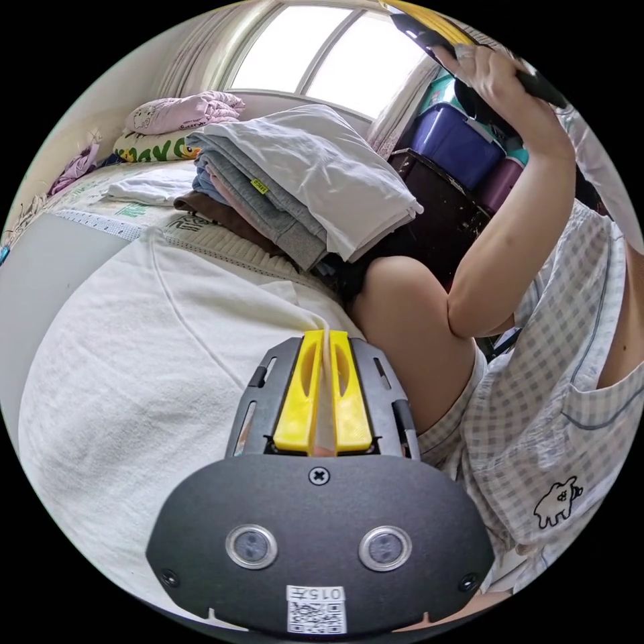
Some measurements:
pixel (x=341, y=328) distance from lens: 9.7 inches
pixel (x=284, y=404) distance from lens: 3.0 inches
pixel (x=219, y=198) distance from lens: 11.6 inches
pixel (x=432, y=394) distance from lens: 9.6 inches
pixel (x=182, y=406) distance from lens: 3.9 inches
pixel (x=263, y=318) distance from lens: 6.9 inches
